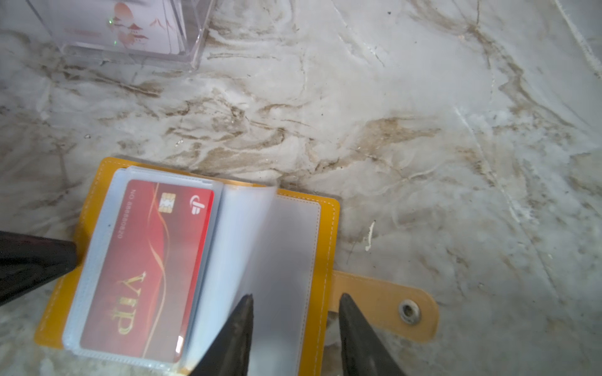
**If you had to point to where the red card at (x=146, y=270) isn't, would you point left or right of centre?**
Right.

**Would someone who claims the red card at (x=146, y=270) lies right of the image centre be mistaken?**
Yes.

